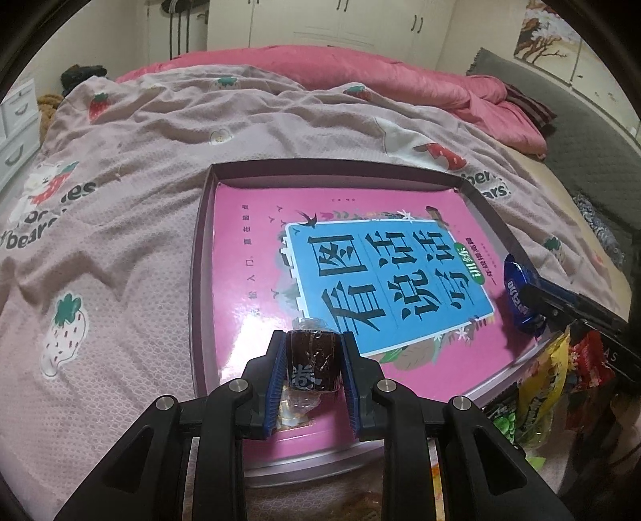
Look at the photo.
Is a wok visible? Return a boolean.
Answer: false
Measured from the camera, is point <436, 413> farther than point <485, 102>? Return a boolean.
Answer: false
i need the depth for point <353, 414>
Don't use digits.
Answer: seven centimetres
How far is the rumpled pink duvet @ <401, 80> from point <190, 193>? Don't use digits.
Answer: sixty-eight centimetres
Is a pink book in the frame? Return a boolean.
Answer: true
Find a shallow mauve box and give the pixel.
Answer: <199, 281>
